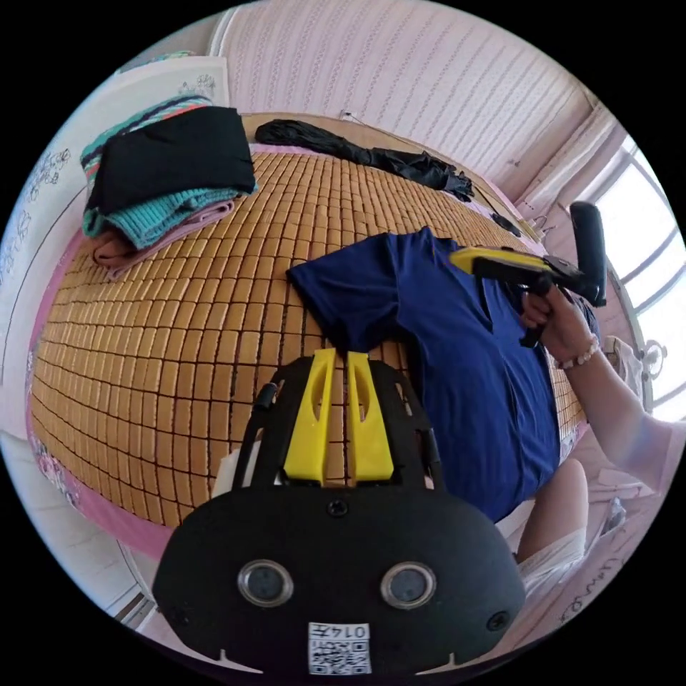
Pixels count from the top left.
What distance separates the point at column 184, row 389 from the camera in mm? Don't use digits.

One hundred seventy-nine millimetres

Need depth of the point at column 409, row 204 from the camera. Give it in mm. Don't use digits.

Four hundred thirty-nine millimetres

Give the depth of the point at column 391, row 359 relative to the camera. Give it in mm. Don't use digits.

Two hundred fifty-three millimetres

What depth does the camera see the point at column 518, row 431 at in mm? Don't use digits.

Two hundred seventy-three millimetres

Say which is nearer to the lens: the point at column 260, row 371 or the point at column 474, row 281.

The point at column 260, row 371

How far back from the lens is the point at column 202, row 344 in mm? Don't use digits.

Two hundred millimetres

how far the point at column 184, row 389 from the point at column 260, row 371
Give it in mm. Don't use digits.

Ninety-four millimetres

